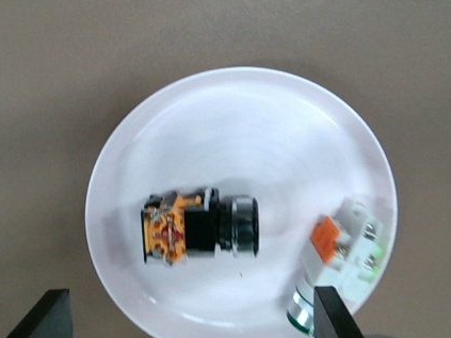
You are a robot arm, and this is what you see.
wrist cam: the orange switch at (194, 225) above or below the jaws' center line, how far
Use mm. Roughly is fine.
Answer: 7 millimeters up
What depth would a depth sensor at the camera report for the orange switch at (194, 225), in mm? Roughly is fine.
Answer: about 231 millimeters
